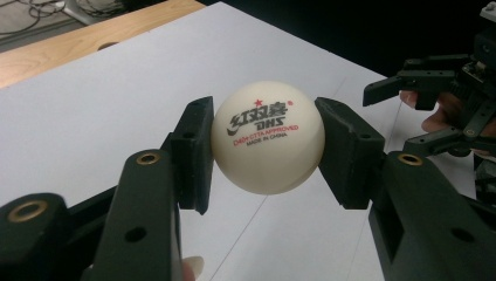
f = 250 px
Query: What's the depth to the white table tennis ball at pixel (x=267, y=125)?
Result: 3.5 inches
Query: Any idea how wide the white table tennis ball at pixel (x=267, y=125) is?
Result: 1.7 inches
